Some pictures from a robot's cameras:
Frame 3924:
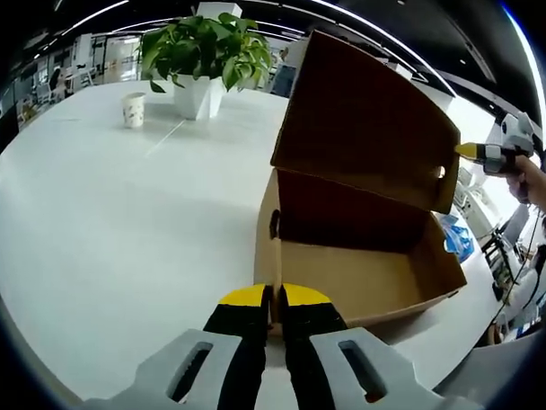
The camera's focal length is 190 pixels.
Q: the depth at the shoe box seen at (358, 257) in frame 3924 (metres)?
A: Approximately 0.236 metres.
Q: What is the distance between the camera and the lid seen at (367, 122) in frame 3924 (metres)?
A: Its depth is about 0.166 metres.
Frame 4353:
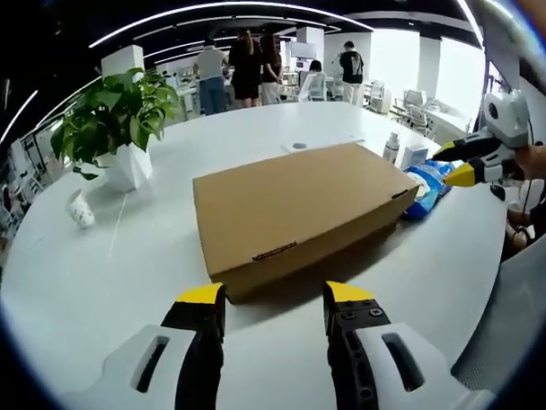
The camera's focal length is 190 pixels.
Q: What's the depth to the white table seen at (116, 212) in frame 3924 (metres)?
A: The white table seen at (116, 212) in frame 3924 sits about 0.198 metres away.
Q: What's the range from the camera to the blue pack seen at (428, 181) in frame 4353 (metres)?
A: About 0.319 metres.
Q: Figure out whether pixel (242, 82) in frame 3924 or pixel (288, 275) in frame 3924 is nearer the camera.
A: It looks like pixel (288, 275) in frame 3924 is nearer.
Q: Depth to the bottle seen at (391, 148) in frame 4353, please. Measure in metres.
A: It's roughly 0.331 metres from the lens.
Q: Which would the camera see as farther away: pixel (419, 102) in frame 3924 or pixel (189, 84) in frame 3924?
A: Pixel (189, 84) in frame 3924 is the farther one.
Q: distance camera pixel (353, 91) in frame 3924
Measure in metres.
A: It's roughly 0.146 metres from the lens.
